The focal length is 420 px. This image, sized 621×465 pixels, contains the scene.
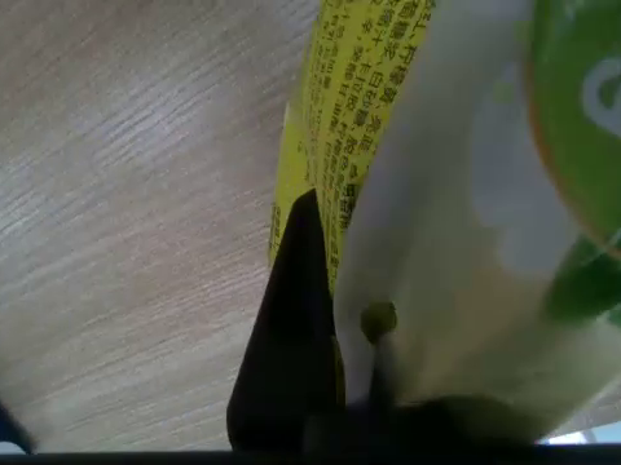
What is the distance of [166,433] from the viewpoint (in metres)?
0.27

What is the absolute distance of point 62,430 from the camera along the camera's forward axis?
0.28 m

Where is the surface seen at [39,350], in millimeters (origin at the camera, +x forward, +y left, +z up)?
(261, 168, -74)

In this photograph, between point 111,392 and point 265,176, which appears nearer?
point 265,176

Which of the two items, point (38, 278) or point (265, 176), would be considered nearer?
point (265, 176)

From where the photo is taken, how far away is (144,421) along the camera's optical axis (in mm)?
265

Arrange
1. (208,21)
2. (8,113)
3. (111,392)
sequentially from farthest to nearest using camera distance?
(111,392), (8,113), (208,21)

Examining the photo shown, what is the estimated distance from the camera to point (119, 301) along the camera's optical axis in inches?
9.36

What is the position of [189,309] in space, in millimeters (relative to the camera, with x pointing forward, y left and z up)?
(231, 66, -42)

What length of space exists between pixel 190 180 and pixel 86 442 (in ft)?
0.67

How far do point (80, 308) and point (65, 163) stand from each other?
8.5 cm

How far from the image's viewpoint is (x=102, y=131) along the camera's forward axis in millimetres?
205

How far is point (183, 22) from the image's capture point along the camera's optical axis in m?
0.18

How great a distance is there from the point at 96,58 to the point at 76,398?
8.18 inches

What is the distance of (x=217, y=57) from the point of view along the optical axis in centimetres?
18.5

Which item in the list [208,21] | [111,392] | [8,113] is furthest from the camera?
[111,392]

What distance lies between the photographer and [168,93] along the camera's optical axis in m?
0.19

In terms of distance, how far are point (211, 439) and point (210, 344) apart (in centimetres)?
7.0

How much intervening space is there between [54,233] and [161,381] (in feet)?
0.34

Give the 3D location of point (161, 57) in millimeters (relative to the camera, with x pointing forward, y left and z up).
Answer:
(189, 67, 79)

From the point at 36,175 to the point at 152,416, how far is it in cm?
15.8

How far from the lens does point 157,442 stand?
0.881ft

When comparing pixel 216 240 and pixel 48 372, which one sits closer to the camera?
pixel 216 240
